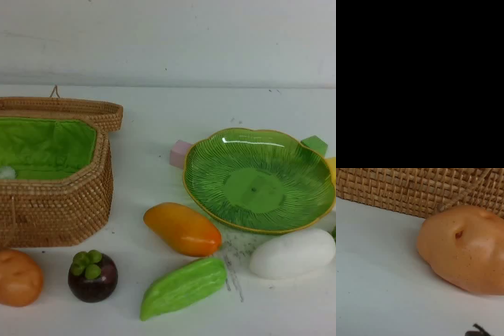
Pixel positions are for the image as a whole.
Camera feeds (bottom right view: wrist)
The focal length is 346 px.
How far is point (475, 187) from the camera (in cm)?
29.8
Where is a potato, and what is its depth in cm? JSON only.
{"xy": [476, 252], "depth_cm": 24.6}
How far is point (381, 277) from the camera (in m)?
0.276
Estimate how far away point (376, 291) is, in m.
0.265
